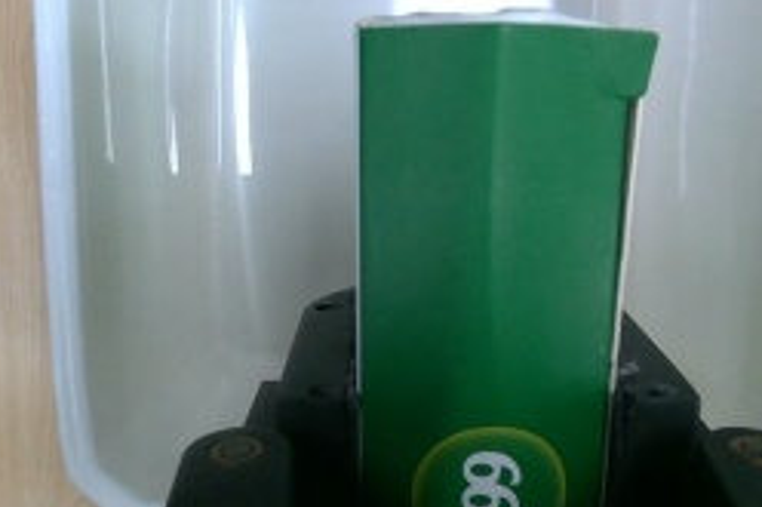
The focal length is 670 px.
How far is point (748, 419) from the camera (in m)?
0.28
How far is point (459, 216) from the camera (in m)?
0.07
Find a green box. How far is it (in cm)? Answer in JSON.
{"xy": [499, 93], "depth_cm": 6.6}
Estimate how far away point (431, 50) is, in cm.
6.6
